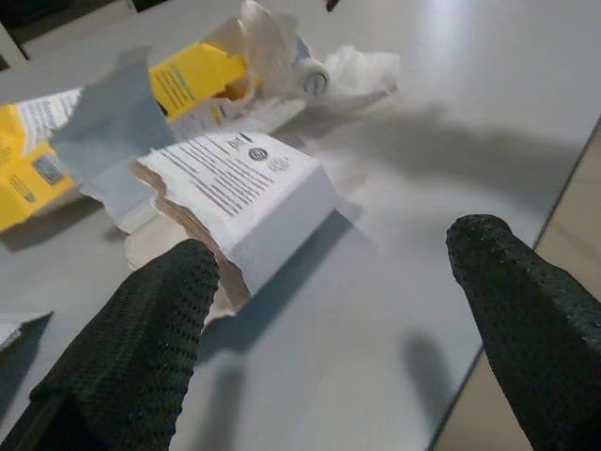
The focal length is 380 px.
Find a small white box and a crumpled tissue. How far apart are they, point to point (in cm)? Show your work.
Small white box: at (238, 194), depth ≈ 17.8 cm
Crumpled tissue: at (362, 68), depth ≈ 30.8 cm
Difference in the image plane ≈ 13.7 cm
Depth difference = 30.8 − 17.8 = 13.0 cm
Distance = √(difference in the image plane² + depth difference²) = √(13.7² + 13.0²) = 18.9 cm
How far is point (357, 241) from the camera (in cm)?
21.2
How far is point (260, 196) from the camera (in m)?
0.178
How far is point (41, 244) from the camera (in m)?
0.249
